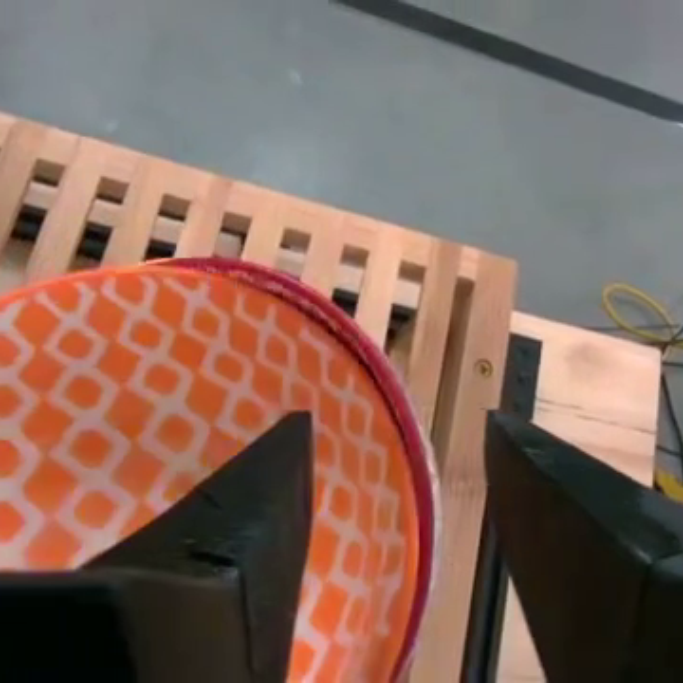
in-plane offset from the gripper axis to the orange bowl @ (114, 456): Left by 0.069 m and down by 0.023 m
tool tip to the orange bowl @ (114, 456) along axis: 0.034 m
